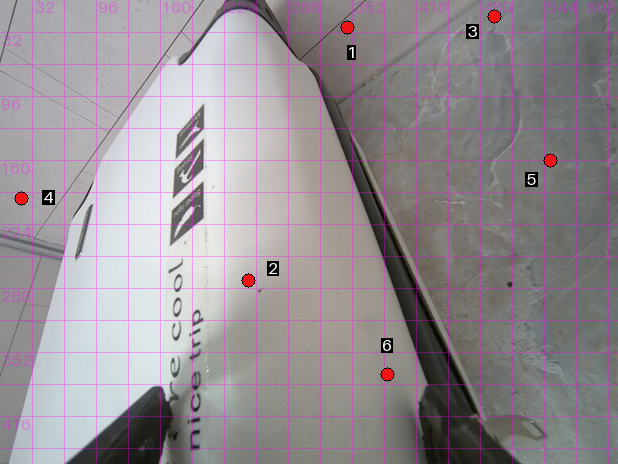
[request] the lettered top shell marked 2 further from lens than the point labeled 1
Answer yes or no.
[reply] No
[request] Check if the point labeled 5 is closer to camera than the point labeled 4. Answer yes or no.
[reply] Yes
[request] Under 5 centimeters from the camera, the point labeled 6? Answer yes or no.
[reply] No
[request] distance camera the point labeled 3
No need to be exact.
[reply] I'd say 31 centimeters.
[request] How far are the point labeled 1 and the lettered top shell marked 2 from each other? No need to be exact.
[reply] Best guess: 36 centimeters.
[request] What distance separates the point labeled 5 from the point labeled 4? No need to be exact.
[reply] It's about 85 centimeters.
